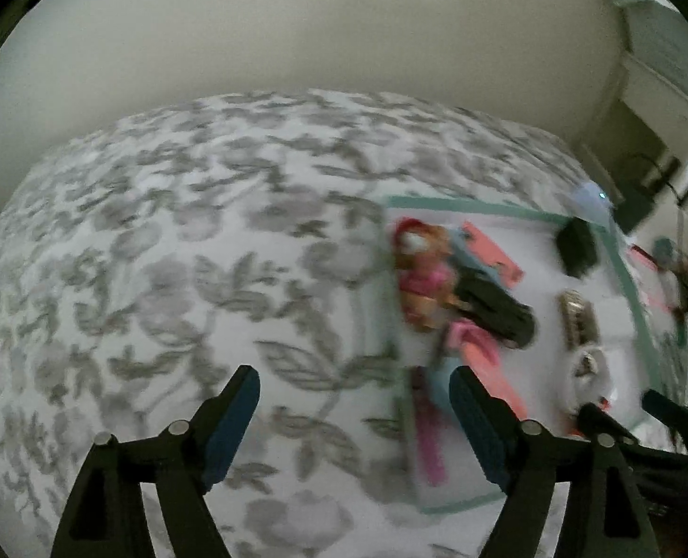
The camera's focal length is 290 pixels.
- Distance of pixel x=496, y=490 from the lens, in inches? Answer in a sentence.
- Measured from the camera, pixel x=496, y=490 is 5.4 in away.
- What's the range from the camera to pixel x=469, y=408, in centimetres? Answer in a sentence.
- The distance between the lens and pixel x=469, y=408 is 8.6 cm.
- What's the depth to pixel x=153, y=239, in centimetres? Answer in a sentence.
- The estimated depth of pixel x=153, y=239 from the camera is 23.5 cm.
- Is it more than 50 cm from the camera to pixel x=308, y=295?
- no
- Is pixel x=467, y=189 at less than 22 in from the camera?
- yes
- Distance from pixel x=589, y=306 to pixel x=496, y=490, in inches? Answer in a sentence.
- The distance separating pixel x=496, y=490 and pixel x=589, y=306 is roughly 6.6 in.
